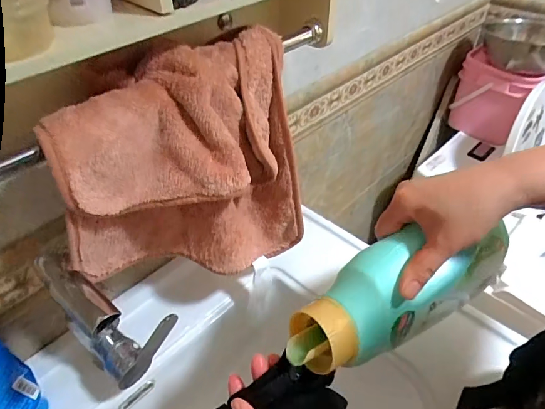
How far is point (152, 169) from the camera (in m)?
0.374
